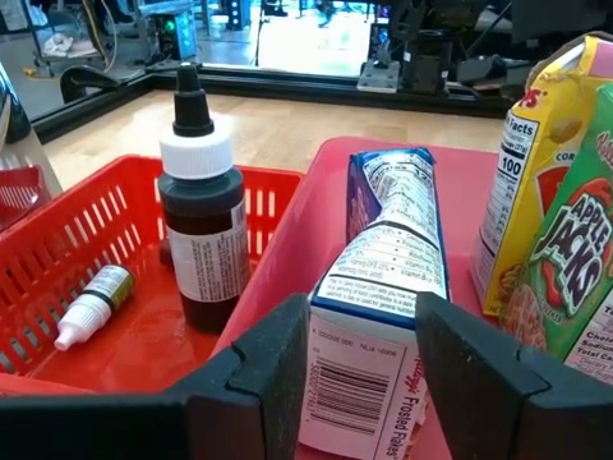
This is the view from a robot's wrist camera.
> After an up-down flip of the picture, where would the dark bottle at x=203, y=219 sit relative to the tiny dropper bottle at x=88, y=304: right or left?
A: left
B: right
B
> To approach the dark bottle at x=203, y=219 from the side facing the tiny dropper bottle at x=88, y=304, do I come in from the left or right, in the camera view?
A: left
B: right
A
